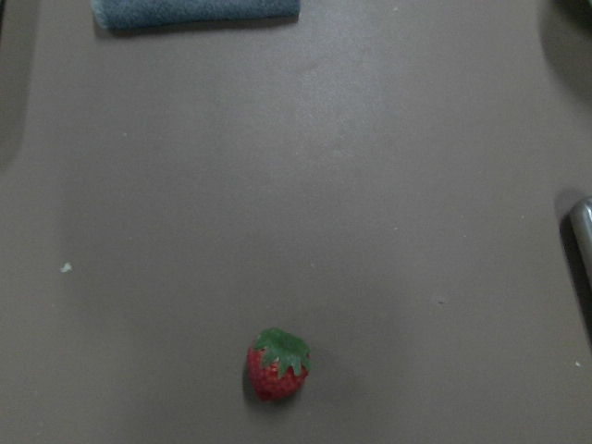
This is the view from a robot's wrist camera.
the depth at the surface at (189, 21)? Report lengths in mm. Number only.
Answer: 256
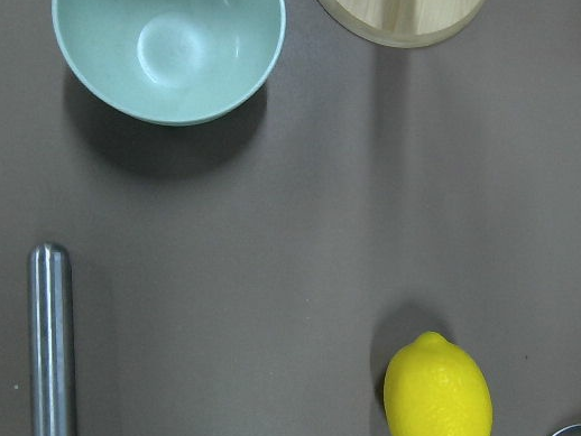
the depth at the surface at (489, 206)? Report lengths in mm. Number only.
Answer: 383
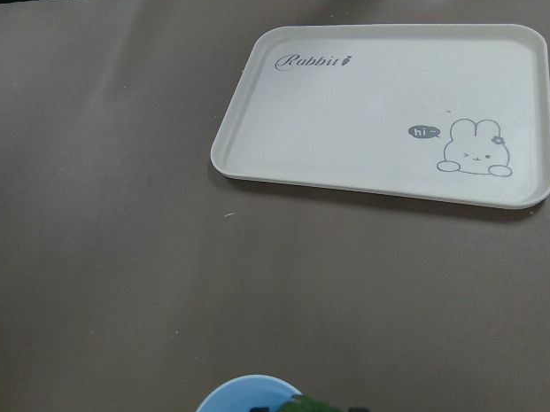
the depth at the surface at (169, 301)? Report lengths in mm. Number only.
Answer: 356
